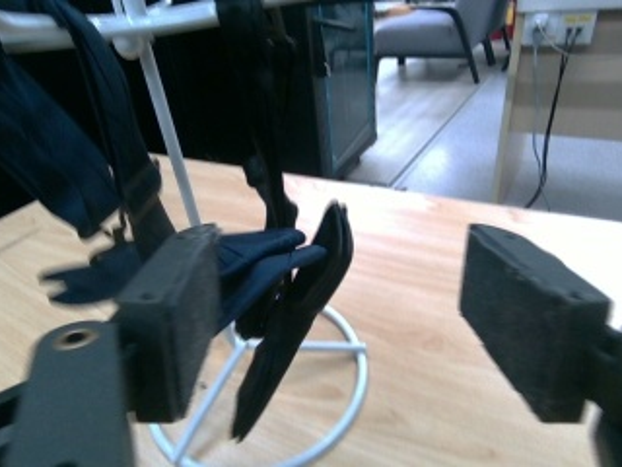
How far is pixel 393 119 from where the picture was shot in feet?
8.106

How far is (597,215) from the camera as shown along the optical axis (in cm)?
147.1

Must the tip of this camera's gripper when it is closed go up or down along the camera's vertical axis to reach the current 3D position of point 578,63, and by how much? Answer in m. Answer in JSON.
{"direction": "up", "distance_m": 0.471}

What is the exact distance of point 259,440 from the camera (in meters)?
0.228

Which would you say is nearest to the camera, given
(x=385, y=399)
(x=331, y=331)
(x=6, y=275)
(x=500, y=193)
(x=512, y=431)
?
(x=512, y=431)

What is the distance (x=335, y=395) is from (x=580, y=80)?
1292mm

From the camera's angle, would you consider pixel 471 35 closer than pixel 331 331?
No

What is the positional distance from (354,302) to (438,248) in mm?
93

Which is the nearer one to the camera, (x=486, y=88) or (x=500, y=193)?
(x=500, y=193)

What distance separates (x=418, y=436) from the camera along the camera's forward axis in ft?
0.722

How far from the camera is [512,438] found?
0.700 ft

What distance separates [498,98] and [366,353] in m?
2.683

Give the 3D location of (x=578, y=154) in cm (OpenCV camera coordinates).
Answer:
(117.4, -34.6, 185.2)

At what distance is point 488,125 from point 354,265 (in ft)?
7.063

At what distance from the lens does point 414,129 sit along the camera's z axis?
2311 mm

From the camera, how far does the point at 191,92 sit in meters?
1.426

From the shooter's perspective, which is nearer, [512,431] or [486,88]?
[512,431]

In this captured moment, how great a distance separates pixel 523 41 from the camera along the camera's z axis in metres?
1.175

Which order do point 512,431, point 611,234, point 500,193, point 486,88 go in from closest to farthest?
point 512,431 → point 611,234 → point 500,193 → point 486,88

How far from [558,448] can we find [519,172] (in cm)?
166.9

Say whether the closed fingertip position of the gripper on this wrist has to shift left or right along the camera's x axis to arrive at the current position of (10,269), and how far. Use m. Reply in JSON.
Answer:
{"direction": "left", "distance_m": 0.295}

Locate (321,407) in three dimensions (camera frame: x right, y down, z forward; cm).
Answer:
(0.6, 9.9, 24.0)

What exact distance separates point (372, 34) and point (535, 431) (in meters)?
1.903

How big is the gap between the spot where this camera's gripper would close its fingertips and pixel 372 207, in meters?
0.314

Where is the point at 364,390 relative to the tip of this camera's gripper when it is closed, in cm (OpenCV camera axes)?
(2.3, 8.4, 13.2)

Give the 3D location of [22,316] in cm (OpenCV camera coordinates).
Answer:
(-23.3, 6.7, 33.8)

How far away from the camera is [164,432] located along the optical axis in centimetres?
23.5
